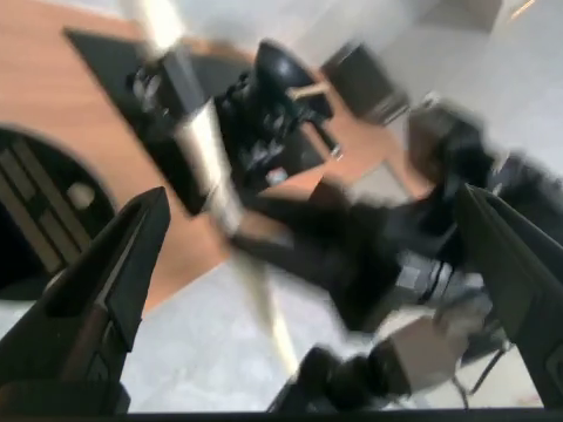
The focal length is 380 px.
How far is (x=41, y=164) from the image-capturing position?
0.894 ft

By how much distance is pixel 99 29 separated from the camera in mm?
737

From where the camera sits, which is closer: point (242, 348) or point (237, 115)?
point (237, 115)

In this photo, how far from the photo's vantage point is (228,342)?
5.484 ft

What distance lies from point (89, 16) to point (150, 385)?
3.773 ft

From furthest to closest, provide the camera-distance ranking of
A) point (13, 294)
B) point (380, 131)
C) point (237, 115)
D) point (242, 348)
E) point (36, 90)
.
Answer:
point (380, 131)
point (242, 348)
point (237, 115)
point (36, 90)
point (13, 294)

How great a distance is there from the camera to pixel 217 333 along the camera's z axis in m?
1.64

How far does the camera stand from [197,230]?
2.142 ft

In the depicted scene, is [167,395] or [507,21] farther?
[507,21]

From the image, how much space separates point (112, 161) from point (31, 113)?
122mm

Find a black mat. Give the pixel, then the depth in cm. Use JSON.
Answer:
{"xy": [110, 59], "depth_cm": 71.2}

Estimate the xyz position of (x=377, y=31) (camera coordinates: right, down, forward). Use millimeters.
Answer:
(472, -892, 1853)

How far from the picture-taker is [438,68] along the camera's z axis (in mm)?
2069

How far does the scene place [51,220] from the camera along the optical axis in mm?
259

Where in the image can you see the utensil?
(204, 152)

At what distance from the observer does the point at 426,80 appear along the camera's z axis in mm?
2111

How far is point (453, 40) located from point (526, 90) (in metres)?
0.46

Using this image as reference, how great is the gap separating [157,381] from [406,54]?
6.725 ft

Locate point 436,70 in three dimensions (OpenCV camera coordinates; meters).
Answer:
(0.862, -0.780, 2.075)
